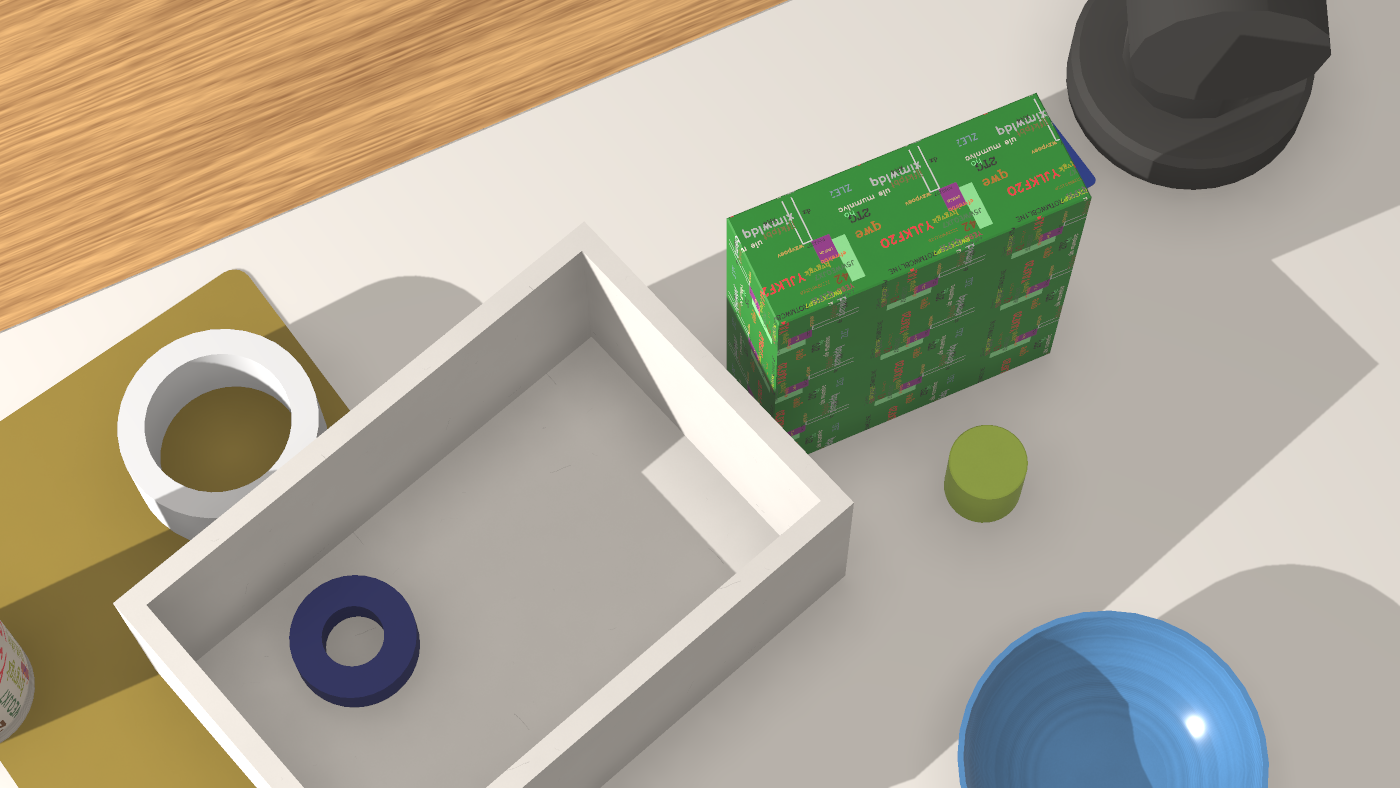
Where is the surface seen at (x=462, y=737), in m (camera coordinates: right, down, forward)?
(-0.121, 0.176, 1.596)

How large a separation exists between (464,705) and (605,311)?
215 mm

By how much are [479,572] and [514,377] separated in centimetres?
10.3

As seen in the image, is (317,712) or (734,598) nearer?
(734,598)

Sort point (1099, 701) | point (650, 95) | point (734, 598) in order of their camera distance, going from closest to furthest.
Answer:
point (734, 598)
point (1099, 701)
point (650, 95)

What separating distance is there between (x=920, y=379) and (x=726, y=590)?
0.610 feet

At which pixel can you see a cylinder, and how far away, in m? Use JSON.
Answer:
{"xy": [985, 473], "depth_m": 1.605}

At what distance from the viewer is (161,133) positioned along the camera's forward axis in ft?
8.829

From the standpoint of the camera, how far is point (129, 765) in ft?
5.233

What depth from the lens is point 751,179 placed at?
5.604 ft

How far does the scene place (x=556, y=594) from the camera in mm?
1622

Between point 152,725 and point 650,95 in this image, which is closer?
point 152,725

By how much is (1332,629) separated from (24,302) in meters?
1.374

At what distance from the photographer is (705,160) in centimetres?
171.2

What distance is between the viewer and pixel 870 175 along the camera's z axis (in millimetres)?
1483

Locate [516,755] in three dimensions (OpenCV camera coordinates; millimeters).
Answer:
(-94, 184, 1592)

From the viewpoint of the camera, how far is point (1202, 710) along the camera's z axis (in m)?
1.582

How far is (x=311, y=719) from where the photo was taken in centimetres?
160.0
